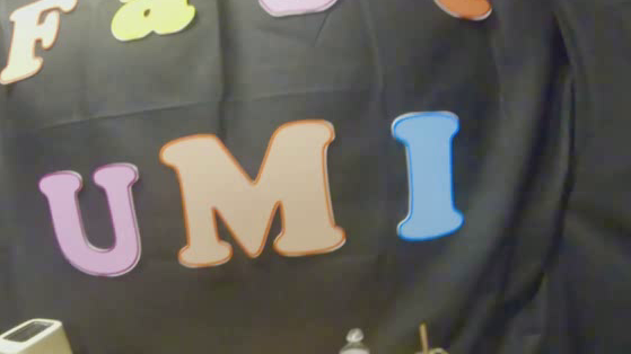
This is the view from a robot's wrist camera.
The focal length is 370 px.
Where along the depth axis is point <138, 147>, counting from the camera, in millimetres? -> 739
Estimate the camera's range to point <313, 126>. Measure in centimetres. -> 75.0
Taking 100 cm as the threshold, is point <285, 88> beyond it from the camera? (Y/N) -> N.
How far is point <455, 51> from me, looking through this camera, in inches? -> 30.5
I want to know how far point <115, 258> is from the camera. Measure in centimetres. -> 73.0
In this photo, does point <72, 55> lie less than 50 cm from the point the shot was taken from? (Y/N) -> N.
